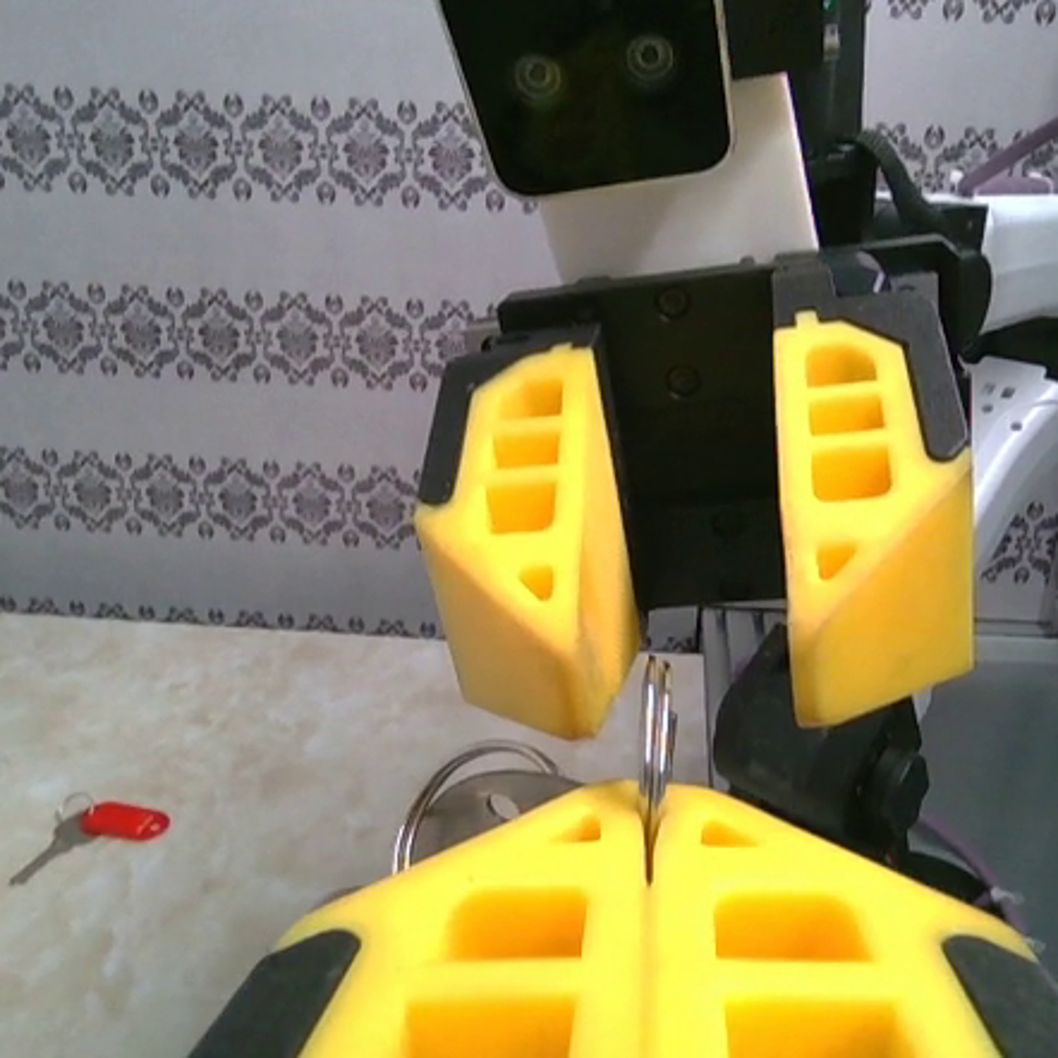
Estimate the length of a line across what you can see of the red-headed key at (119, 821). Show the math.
Physical size ≈ 4.6 cm
Edge pixels: (80, 821), (168, 821)
Size in the image = 168 - 80 = 88 px
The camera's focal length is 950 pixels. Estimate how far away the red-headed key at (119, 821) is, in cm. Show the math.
Depth = focal length · physical size / size in the image = 950 · 4.6 / 88 = 49.7 cm
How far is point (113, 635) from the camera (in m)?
0.68
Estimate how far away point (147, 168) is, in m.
0.66
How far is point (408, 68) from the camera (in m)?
0.63
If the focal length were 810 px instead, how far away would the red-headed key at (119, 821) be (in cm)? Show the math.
Depth = focal length · physical size / size in the image = 810 · 4.6 / 88 = 42.3 cm
